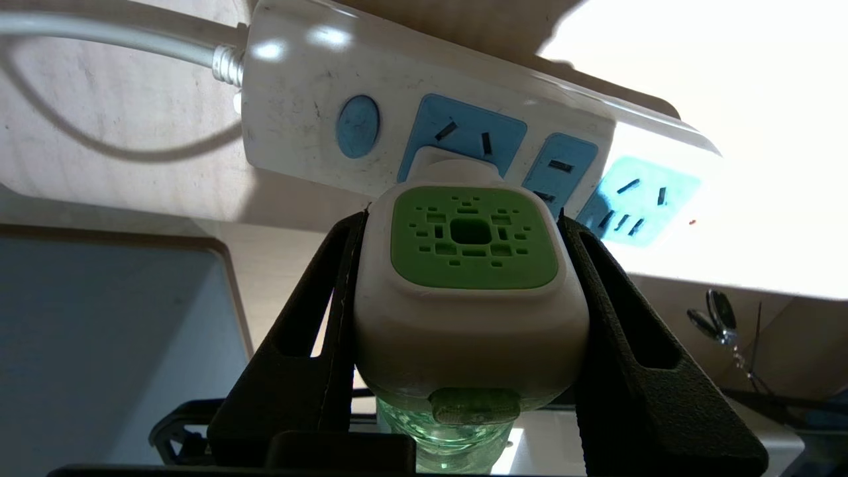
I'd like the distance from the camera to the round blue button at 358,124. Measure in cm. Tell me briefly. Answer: Measured from the camera, the round blue button at 358,124 is 14 cm away.
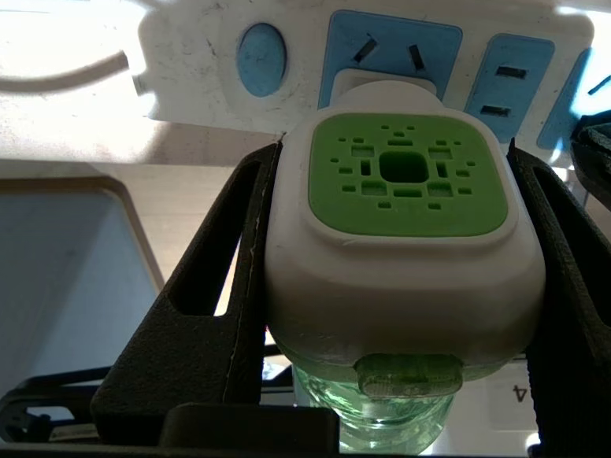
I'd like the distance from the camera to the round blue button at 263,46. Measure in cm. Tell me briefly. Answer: Measured from the camera, the round blue button at 263,46 is 14 cm away.
